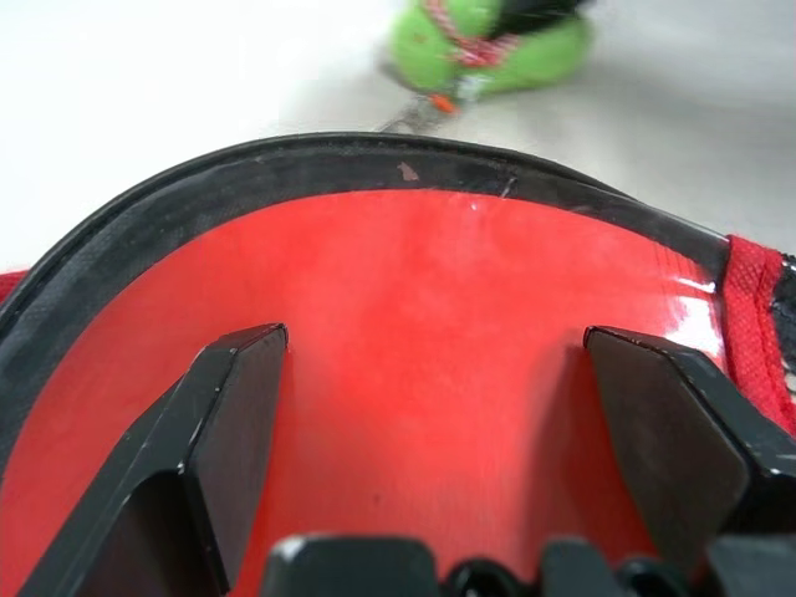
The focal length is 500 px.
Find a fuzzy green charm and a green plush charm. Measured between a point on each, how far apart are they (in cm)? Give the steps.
Fuzzy green charm: pixel (545, 55), depth ≈ 18.0 cm
Green plush charm: pixel (513, 44), depth ≈ 17.7 cm
Offset in the image plane ≈ 1.3 cm
Depth offset = 18.0 − 17.7 = 0.3 cm
Total distance = √(offset in the image plane² + depth offset²) = √(1.3² + 0.3²) = 1.3 cm
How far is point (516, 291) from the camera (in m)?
0.116
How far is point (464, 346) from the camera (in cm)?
10.8
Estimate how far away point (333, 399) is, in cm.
10.2
